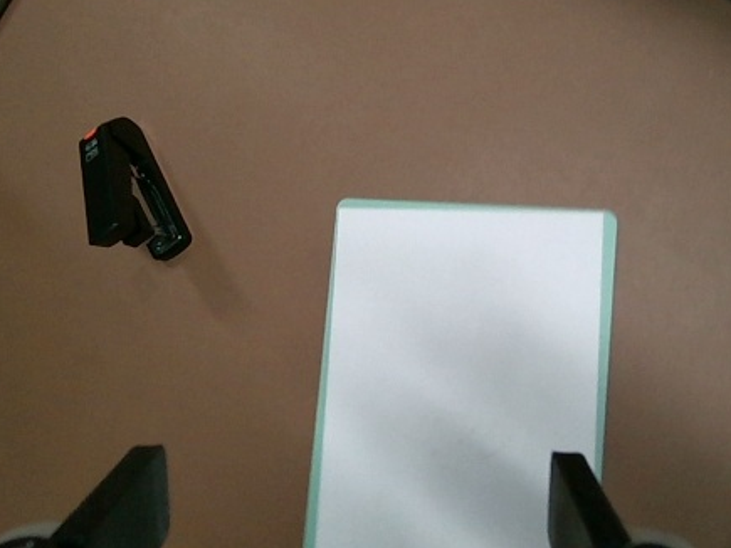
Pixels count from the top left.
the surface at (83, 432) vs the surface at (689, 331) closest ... The surface at (689, 331).
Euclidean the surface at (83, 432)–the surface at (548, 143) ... 486 millimeters.
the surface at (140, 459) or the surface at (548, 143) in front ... The surface at (140, 459).
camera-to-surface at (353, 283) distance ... 533 millimeters.
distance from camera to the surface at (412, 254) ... 516 millimeters.
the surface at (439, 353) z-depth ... 504 millimeters.
